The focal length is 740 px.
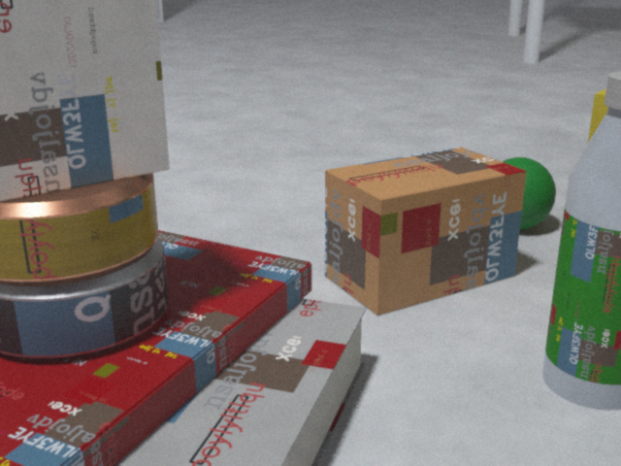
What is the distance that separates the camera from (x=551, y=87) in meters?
1.116

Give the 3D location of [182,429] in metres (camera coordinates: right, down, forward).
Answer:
(-0.051, 0.078, 0.296)

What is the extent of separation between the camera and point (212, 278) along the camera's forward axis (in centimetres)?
38.5

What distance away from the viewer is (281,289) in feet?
1.232

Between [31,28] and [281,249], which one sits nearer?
[31,28]

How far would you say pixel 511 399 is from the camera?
372mm

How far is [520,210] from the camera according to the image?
0.485 m

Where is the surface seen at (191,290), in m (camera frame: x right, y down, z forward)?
(-0.059, 0.029, 0.371)

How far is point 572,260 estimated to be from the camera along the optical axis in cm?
34.9

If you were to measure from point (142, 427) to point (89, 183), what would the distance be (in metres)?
0.100

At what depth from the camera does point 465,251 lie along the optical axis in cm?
47.2

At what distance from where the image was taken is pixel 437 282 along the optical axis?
18.46 inches

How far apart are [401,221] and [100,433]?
0.744 feet

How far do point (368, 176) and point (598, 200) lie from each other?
0.165 meters

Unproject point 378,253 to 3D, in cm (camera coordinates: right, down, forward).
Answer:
(4.1, 1.2, 43.8)

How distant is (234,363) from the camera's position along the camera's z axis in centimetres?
34.1

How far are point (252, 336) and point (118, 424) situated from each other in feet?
0.309

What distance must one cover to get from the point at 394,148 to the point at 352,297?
35.9 cm

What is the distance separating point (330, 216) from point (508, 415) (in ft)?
0.589
